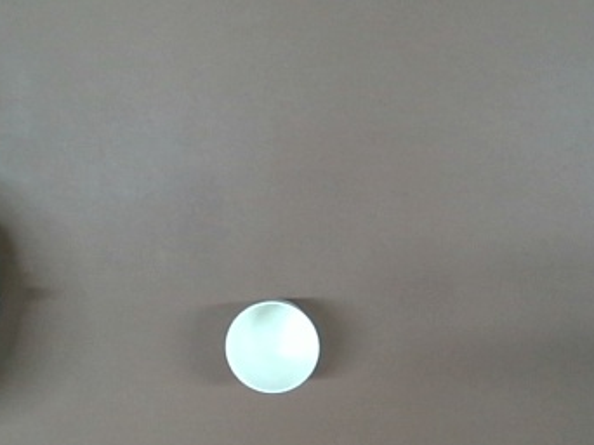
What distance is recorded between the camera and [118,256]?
634mm

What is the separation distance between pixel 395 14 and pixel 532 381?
1.194 feet

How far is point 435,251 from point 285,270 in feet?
0.461

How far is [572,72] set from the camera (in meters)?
0.620

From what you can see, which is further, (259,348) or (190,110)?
(190,110)

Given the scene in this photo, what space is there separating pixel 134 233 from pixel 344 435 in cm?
27.7

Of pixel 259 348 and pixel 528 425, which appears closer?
pixel 259 348

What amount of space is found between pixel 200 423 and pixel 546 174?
0.401 meters

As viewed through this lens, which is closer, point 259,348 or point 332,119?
point 259,348

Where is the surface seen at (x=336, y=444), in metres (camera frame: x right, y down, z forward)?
(0.038, 0.214, 0.635)

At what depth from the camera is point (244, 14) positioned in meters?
0.624

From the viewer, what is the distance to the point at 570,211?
0.623 metres

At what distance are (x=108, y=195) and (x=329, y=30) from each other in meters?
0.252

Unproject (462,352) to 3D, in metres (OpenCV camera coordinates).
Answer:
(0.157, 0.123, 0.629)

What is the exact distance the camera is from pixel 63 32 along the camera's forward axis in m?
0.628

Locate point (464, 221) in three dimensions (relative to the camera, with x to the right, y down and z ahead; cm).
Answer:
(15.6, 0.0, 62.6)

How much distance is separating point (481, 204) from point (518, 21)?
0.166 meters

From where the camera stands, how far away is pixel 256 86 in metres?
0.626

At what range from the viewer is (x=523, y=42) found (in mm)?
620

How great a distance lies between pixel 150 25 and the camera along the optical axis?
2.054 ft

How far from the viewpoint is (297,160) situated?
627 mm
